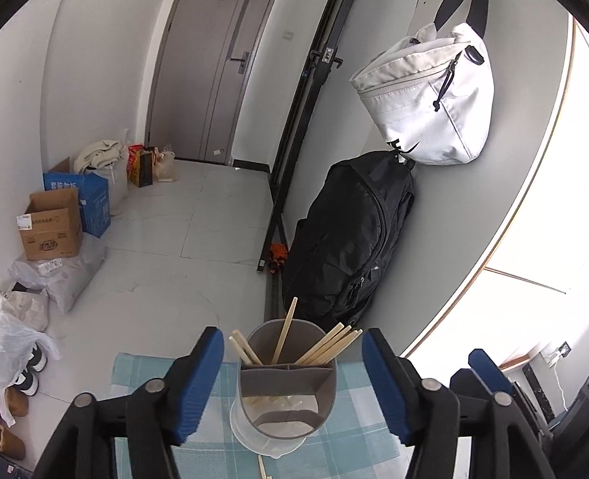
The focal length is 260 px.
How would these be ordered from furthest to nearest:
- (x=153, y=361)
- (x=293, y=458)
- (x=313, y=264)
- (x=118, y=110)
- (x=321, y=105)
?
(x=118, y=110), (x=321, y=105), (x=313, y=264), (x=153, y=361), (x=293, y=458)

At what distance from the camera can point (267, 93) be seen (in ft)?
6.73

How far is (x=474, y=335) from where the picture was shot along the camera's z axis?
1.655 feet

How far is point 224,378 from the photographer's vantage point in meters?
0.36

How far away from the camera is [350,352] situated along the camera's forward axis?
0.64 meters

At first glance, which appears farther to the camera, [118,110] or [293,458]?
[118,110]

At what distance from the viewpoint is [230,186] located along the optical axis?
1.99 meters

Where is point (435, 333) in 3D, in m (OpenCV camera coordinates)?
(0.279, 0.177, 0.440)

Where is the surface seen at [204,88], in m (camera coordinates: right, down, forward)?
(-0.759, -1.329, 1.927)

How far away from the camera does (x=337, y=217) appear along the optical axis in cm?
52.4

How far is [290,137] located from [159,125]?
121.7 cm

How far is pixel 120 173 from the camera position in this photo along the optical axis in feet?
3.88

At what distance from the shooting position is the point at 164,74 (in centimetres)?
176.3

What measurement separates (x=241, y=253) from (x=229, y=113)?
146.0 centimetres

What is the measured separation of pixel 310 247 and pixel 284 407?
396 millimetres

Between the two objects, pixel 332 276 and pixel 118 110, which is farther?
pixel 118 110

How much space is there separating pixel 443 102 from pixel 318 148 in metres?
0.87

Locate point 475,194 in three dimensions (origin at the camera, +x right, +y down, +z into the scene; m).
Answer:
(0.294, -0.081, 0.354)

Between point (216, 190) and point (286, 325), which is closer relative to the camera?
point (286, 325)

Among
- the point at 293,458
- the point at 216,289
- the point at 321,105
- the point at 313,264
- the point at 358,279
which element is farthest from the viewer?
the point at 321,105

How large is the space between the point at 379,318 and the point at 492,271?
275 millimetres

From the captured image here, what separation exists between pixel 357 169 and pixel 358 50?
0.71 m

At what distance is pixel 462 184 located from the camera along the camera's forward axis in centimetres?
38.3
